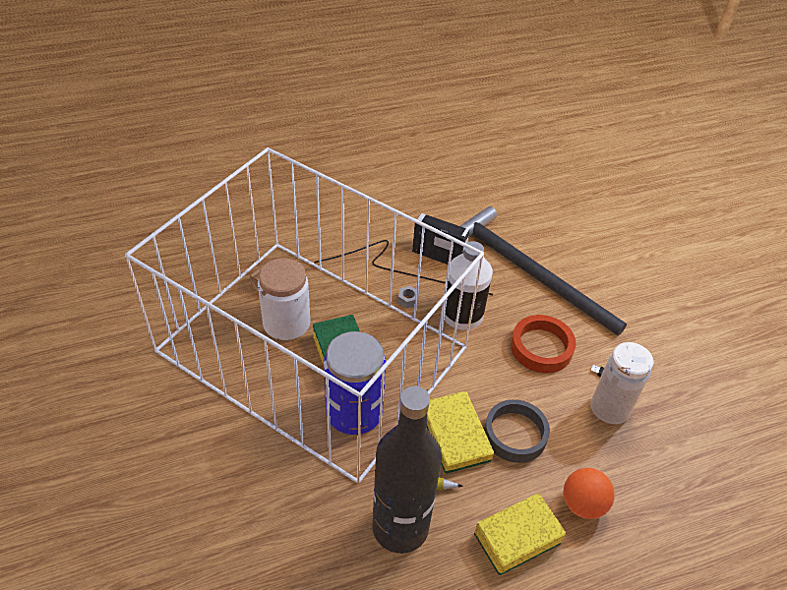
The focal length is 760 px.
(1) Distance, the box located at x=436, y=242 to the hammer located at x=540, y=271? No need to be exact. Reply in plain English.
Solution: Best guess: 0.2 m.
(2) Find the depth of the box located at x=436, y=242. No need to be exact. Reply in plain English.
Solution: 1.3 m or so.
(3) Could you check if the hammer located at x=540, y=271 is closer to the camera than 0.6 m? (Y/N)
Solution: N
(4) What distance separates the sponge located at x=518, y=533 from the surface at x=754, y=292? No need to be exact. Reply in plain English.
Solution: Roughly 0.7 m in a straight line.
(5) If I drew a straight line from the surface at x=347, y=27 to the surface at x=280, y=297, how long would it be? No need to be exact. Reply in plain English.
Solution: Looks like 1.0 m.
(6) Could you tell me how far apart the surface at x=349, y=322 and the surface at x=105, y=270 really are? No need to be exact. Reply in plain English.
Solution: approx 0.4 m
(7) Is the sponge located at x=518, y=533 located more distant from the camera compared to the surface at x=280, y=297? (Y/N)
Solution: N
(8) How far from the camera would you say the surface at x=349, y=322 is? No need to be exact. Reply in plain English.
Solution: I'd estimate 1.2 m.
